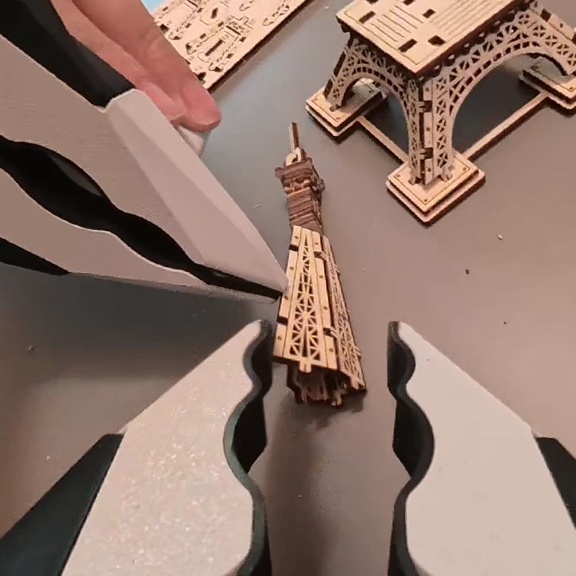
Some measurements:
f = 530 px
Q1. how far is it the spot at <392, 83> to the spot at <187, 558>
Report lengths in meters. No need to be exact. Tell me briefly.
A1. About 0.17 meters.

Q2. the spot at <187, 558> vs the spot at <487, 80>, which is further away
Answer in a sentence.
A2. The spot at <487, 80> is deeper.

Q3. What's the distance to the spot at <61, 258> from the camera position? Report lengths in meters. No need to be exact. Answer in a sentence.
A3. It's about 0.17 meters away.

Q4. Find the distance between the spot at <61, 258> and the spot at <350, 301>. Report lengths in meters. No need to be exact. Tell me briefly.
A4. Around 0.09 meters.

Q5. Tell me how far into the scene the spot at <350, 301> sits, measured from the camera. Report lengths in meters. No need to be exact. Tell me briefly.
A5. Maybe 0.18 meters.

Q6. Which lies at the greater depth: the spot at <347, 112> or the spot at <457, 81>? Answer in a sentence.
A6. My answer is the spot at <347, 112>.

